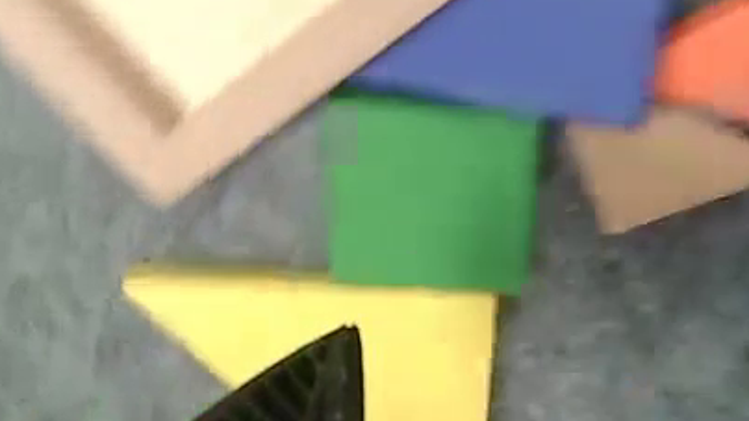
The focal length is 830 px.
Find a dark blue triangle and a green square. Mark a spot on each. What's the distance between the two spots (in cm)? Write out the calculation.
Dark blue triangle: at (566, 10), depth ≈ 13.2 cm
Green square: at (434, 193), depth ≈ 14.8 cm
Difference across the image ≈ 3.5 cm
Depth difference = 14.8 - 13.2 = 1.6 cm
Distance = sqrt(difference across the image^2 + depth difference^2) = sqrt(3.5^2 + 1.6^2) = 3.8 cm
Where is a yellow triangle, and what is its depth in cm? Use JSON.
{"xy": [427, 401], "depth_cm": 16.8}
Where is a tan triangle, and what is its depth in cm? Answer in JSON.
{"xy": [668, 167], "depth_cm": 14.7}
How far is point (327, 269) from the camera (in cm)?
16.5
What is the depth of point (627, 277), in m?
0.166
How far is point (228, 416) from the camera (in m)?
0.104
